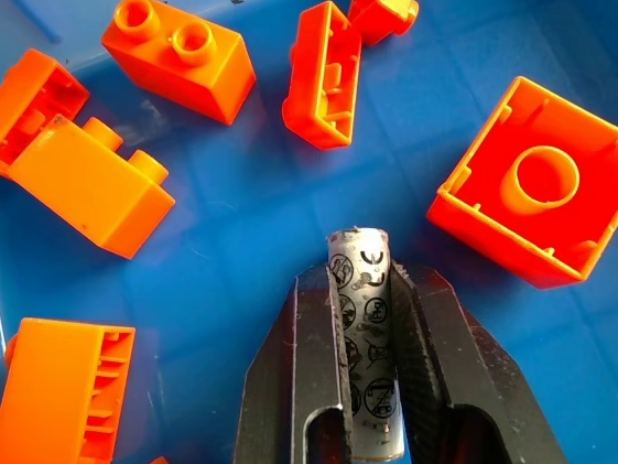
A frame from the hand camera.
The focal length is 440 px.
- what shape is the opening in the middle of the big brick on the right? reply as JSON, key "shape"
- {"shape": "round"}
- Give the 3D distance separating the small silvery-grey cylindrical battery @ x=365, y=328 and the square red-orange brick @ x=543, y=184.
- The real-world distance between the small silvery-grey cylindrical battery @ x=365, y=328 and the square red-orange brick @ x=543, y=184 is approximately 1.9 in.
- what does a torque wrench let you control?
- how tight a bolt gets
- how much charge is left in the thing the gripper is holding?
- can't tell from a photo
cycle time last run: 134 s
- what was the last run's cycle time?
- 134 s
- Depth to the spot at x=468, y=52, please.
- In camera coordinates, the spot at x=468, y=52 has a depth of 4.7 in.
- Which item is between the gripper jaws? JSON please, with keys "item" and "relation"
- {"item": "battery", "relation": "between the gripper jaws"}
